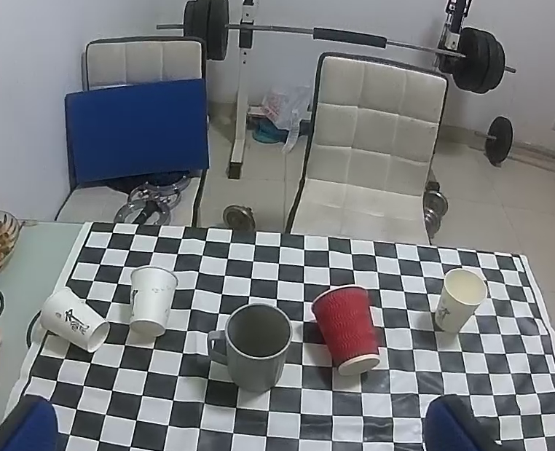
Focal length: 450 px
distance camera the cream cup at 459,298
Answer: 62.0 centimetres
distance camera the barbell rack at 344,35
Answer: 189.0 centimetres
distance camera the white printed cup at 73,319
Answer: 56.4 centimetres
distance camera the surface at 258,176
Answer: 212.7 centimetres
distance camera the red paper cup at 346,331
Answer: 58.5 centimetres
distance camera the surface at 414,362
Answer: 62.6 centimetres
